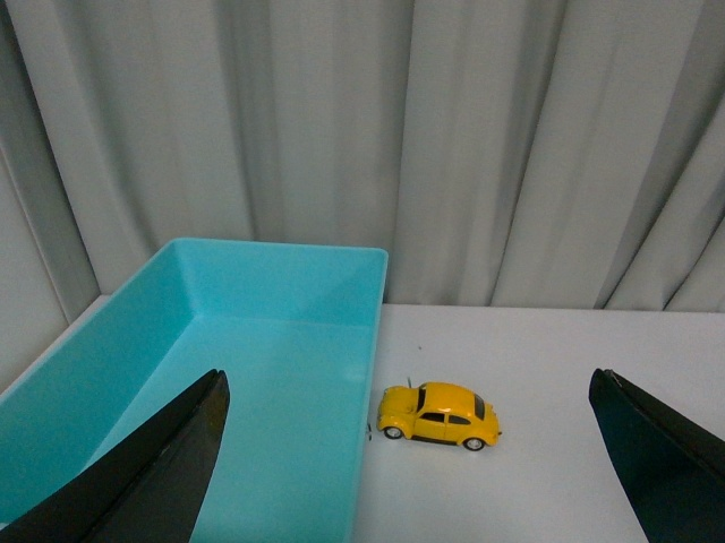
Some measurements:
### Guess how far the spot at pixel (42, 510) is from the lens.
It's roughly 6.1 cm from the lens.

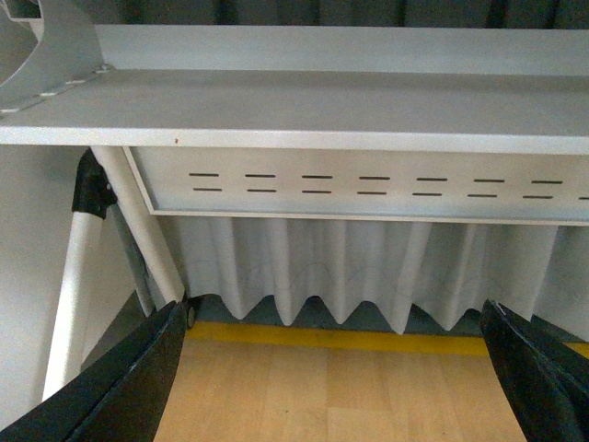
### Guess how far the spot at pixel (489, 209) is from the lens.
It's roughly 59.4 cm from the lens.

